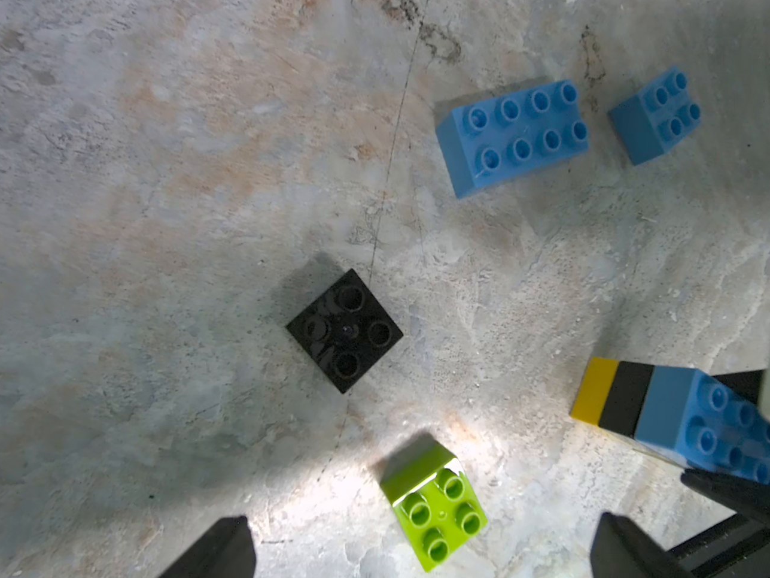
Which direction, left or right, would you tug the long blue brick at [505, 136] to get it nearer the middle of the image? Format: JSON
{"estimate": "left"}
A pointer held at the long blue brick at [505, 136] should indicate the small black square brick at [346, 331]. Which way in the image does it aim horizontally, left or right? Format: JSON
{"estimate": "left"}
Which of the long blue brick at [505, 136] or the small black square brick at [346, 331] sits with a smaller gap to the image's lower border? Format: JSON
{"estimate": "the small black square brick"}
